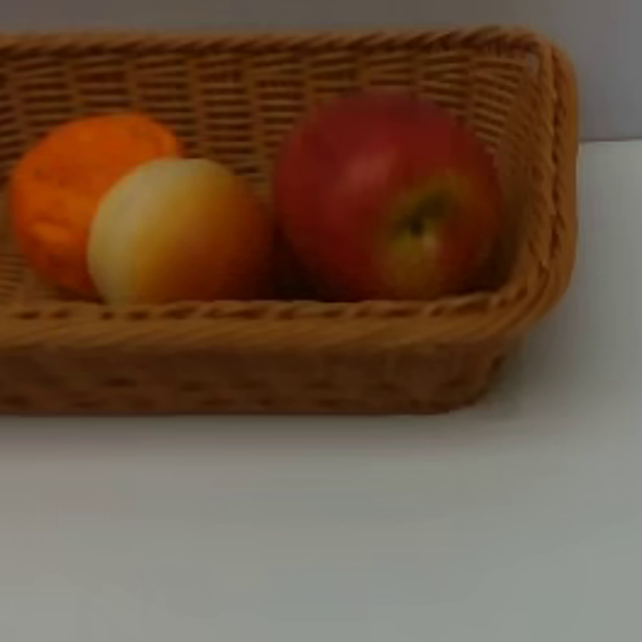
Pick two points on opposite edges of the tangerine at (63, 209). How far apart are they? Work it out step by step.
Physical size ≈ 6.8 cm
Edge pixels: (29, 263), (126, 113)
Apparent size = √((126 − 29)² + (263 − 113)²) = 179 px
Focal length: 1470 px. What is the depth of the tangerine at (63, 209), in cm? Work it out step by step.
Distance = focal length × physical size / apparent size = 1470 × 6.8 / 179 = 55.8 cm
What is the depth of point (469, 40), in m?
0.603
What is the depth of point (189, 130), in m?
0.627
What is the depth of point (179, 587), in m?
0.497
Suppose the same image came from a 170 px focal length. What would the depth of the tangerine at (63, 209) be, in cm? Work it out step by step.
Distance = focal length × physical size / apparent size = 170 × 6.8 / 179 = 6.5 cm
